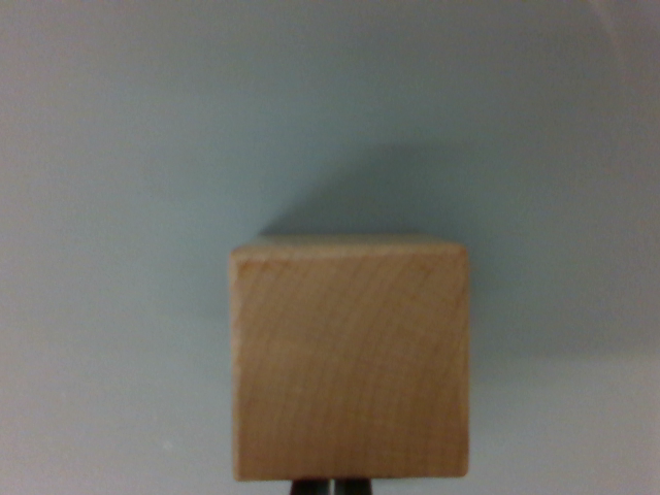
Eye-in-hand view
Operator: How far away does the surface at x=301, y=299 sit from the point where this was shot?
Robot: It's 11.1 centimetres away.
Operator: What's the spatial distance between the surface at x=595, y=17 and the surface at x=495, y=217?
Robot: 5.3 centimetres or so.
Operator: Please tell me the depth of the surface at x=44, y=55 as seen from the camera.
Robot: Estimated at 14.8 centimetres.
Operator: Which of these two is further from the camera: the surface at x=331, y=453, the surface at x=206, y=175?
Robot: The more distant is the surface at x=206, y=175.
